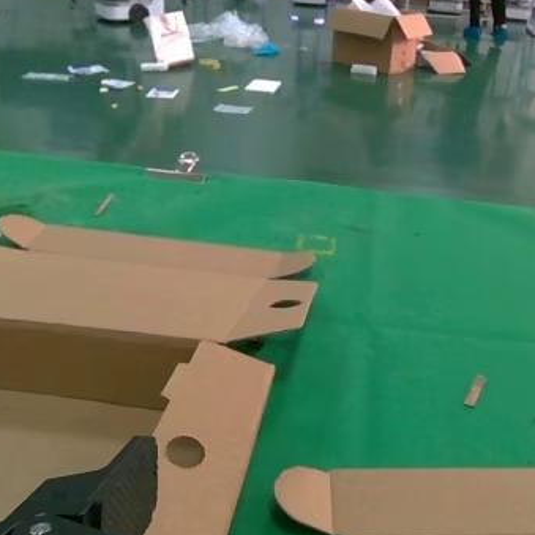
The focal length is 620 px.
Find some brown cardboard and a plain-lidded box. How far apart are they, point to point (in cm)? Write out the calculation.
Brown cardboard: pixel (51, 240), depth ~ 59.6 cm
Plain-lidded box: pixel (374, 40), depth ~ 425.5 cm
Offset across the image ~ 119.6 cm
Depth offset = 425.5 - 59.6 = 365.9 cm
Distance = sqrt(offset across the image**2 + depth offset**2) = sqrt(119.6**2 + 365.9**2) = 385.0 cm
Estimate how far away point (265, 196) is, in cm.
72.6
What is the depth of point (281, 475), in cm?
35.2
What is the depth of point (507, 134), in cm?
331.8
